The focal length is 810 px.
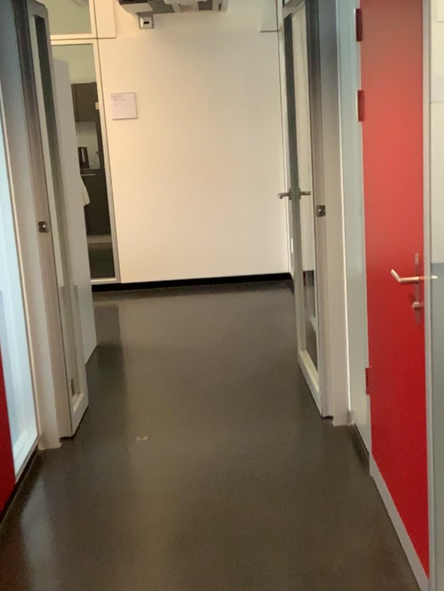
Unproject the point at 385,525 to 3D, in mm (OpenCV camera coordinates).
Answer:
(609, 854, 3028)

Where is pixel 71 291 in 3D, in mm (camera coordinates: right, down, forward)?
(-781, -20, 4286)

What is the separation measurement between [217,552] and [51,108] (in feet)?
7.79

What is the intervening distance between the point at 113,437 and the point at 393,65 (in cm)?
243

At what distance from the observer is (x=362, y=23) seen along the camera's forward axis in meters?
2.48

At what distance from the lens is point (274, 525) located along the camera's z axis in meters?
3.12

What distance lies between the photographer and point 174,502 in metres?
3.36

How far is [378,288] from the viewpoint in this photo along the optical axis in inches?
112

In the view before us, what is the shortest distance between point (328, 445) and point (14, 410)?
55.8 inches

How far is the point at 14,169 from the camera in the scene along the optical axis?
12.0 ft

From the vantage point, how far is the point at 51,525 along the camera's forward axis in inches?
128

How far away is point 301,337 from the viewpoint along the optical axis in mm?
4408

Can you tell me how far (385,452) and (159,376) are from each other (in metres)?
2.24

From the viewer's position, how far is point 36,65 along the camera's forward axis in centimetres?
397

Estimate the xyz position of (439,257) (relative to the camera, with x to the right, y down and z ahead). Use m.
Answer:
(0.62, -0.11, 2.27)

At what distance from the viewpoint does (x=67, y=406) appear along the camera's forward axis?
4204 millimetres

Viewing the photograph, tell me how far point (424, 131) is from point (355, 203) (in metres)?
1.25
